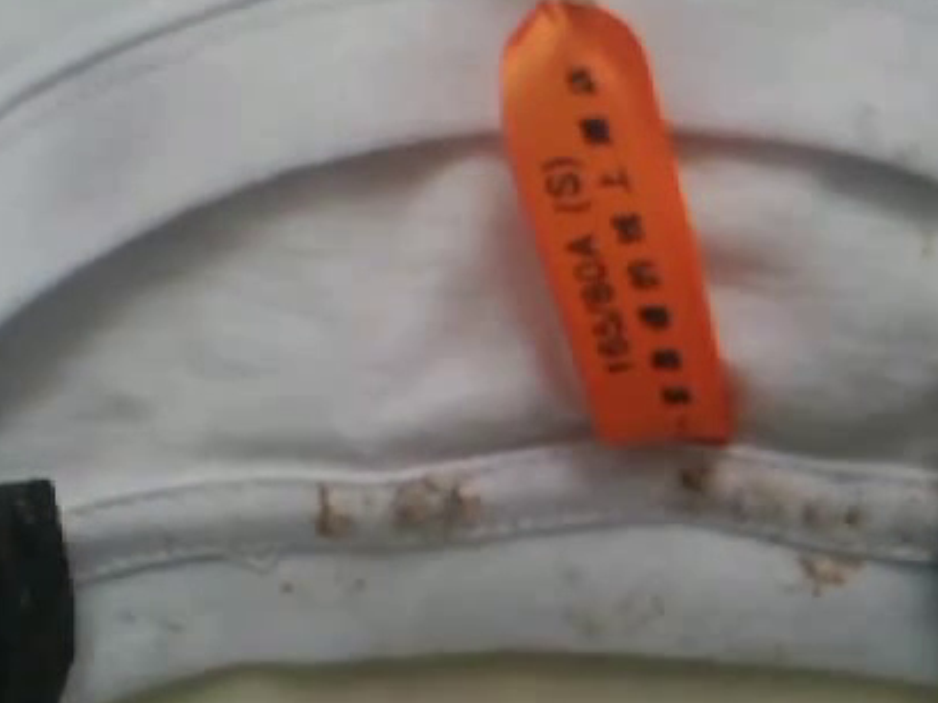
In the gripper frame, what is the left/right and up/down move toward the white T-shirt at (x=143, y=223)? In cm, please. Answer: left 3.9 centimeters; up 3.2 centimeters
how much distance between gripper fingers and the orange neck tag
In cm, please. Answer: ~4.4 centimeters
Please report the distance between the lens and the white T-shirt. In cm, please. Answer: ~12.1 centimeters
